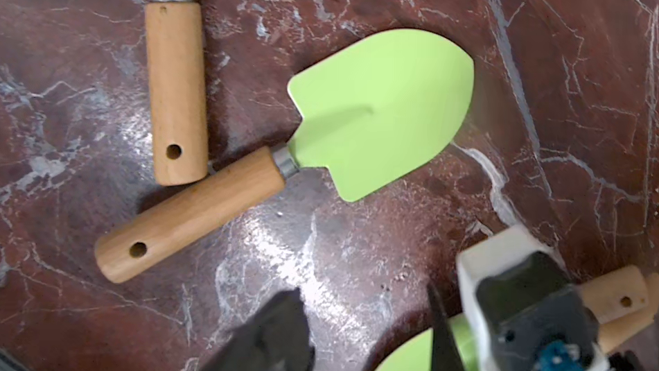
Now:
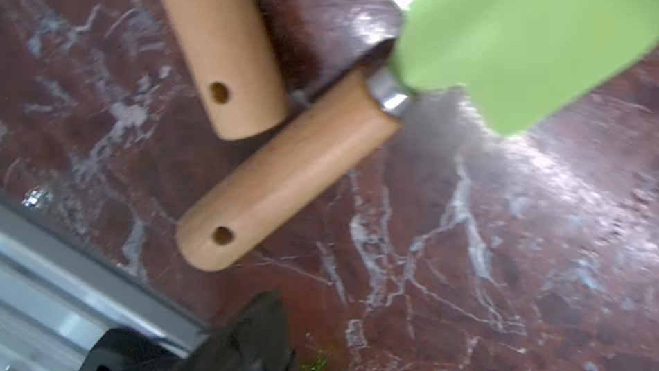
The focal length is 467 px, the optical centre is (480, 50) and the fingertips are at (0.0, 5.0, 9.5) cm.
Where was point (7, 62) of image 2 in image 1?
out of view
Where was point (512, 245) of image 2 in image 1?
[337, 284]
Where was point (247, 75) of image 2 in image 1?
[195, 143]
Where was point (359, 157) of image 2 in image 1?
[249, 206]
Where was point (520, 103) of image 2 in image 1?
[361, 180]
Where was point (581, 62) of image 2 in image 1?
[398, 159]
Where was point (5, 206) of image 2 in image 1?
out of view
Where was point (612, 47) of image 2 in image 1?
[416, 153]
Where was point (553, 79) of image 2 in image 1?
[381, 170]
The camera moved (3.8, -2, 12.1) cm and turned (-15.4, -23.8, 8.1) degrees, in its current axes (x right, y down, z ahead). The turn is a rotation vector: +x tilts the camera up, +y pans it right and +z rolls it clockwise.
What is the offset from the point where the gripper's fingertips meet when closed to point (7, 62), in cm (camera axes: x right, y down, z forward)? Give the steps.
Match in image 1: out of view, so can't triangulate
Depth by eye ≈ 17.4 cm
Right of the camera = (x − centre x) × depth ÷ focal length = (7 − 480) × 17.4 ÷ 467 = -17.6 cm
Down from the camera = (y − centre y) × depth ÷ focal length = (62 − 50) × 17.4 ÷ 467 = 0.4 cm
Offset = (right, down, depth) − fingertips = (-17.6, 0.4, 17.4) − (0.0, 5.0, 9.5) = (-17.6, -4.6, 7.9) cm
Between the fingers? no
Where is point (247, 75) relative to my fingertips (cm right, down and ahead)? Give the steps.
Match in image 1: (195, 143)
Lens distortion: small
Corrected for the turn = (195, 143) rotated by (15.4, 23.8, -8.1) degrees = (426, 32)
Disparity in x = 426 − 247 = 179 px
Pixels from centre = 426 − 480 = -54 px
Depth = (focal length × move right − pixels from centre × move ahead) ÷ disparity = (467 × 3.8 − (-54) × 12.1) ÷ 179 = (1774.6 − (-653.4)) ÷ 179 = 2428 ÷ 179 = 13.6 cm
Right of the camera = (x − centre x) × depth ÷ focal length = (247 − 480) × 13.6 ÷ 467 = -6.8 cm
Down from the camera = (y − centre y) × depth ÷ focal length = (75 − 50) × 13.6 ÷ 467 = 0.7 cm
Offset = (right, down, depth) − fingertips = (-6.8, 0.7, 13.6) − (0.0, 5.0, 9.5) = (-6.8, -4.3, 4.1) cm
Between the fingers? no
